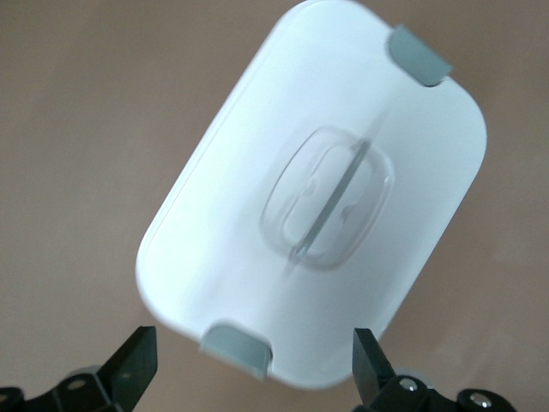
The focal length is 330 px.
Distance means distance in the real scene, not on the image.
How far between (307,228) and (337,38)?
172mm

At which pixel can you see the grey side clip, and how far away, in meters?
(236, 344), 0.294 meters

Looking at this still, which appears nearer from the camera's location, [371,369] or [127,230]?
[371,369]

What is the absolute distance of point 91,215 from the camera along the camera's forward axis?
0.297 metres

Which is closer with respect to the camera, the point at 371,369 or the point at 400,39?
the point at 371,369

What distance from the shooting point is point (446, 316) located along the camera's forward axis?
344 millimetres

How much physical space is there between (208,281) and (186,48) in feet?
0.680

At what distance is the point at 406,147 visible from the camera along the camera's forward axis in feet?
1.029

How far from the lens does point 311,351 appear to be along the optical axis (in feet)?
1.017

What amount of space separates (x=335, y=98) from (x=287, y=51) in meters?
0.059

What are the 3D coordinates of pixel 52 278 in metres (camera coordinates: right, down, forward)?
(-0.204, 0.063, 0.300)

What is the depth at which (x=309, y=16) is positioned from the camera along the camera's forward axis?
0.289m

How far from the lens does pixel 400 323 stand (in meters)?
0.328

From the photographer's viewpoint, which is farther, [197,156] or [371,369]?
[197,156]

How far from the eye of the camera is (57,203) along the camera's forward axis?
0.296m

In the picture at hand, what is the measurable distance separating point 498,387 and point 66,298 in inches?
18.30

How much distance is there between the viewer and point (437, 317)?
0.341 m

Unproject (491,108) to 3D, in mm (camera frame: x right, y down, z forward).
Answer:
(219, -104, 338)
